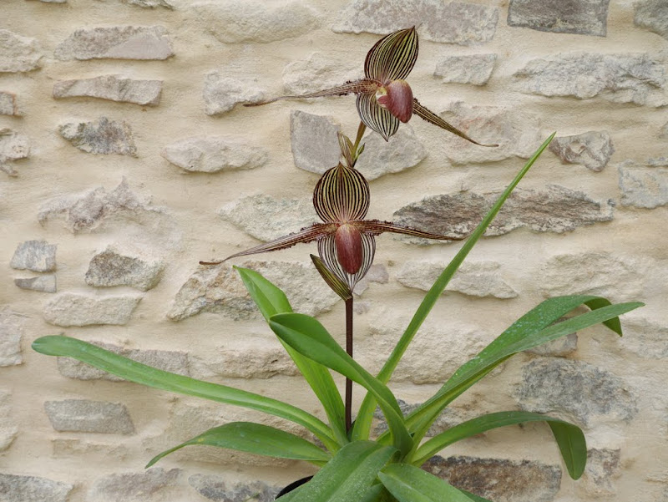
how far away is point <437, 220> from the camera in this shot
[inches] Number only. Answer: 43.0
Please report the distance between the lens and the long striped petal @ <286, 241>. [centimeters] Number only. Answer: 87.4
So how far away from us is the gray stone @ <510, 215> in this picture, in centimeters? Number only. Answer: 108.9
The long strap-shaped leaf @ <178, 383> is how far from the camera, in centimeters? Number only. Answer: 96.1
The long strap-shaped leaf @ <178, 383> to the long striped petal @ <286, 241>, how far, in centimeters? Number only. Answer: 20.1
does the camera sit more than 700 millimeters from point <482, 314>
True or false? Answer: true
